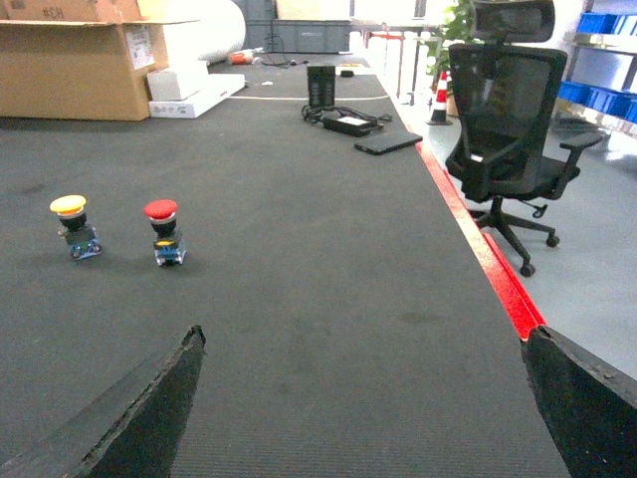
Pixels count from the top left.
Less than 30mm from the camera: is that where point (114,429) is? No.
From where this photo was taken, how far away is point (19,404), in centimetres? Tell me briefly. The z-distance from the camera to point (19,404) is 33.9cm.
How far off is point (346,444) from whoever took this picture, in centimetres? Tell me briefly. The camera sees point (346,444) at a depth of 31.2cm.
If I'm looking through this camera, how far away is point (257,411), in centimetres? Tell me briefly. From where the picture was taken, point (257,411) is about 33.5cm away.
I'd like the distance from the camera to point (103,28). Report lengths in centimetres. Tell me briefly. The camera sees point (103,28) at a depth of 101.9cm.
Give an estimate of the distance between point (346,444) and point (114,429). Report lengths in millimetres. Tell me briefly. Point (346,444) and point (114,429) sit about 280mm from each other.
